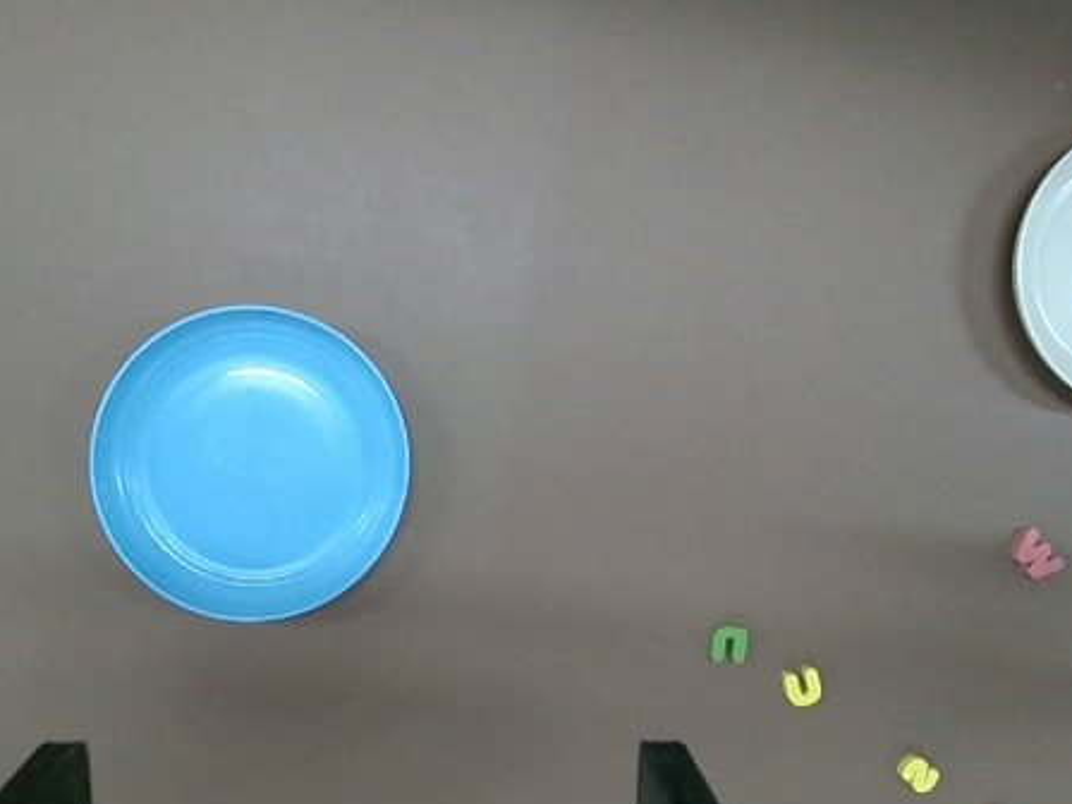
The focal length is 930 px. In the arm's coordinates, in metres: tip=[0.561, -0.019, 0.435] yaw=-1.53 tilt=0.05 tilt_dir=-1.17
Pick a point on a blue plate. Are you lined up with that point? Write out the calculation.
Blue plate: pixel (252, 436)
Where the gripper would land: (379, 461)
Gap right in the image ≈ -0.080 m
Gap up in the image ≈ 0.017 m
Image right, in the arm's axes = (cos(yaw), sin(yaw)) = (cos(-1.53), sin(-1.53)) = (0.041, -0.999)
Image up, in the arm's axes = (-sin(yaw), cos(yaw)) = (0.999, 0.041)
Move = gap right · image right + gap up · image up = -0.080 · (0.041, -0.999) + 0.017 · (0.999, 0.041) = (0.014, 0.081) m
Target = tip + move = (0.561, -0.019) + (0.014, 0.081) = (0.575, 0.062) m
Distance to move = √(0.014² + 0.081²) = 0.082 m
Lined up (within 0.02 m)? 0.082 ≥ 0.02, so no
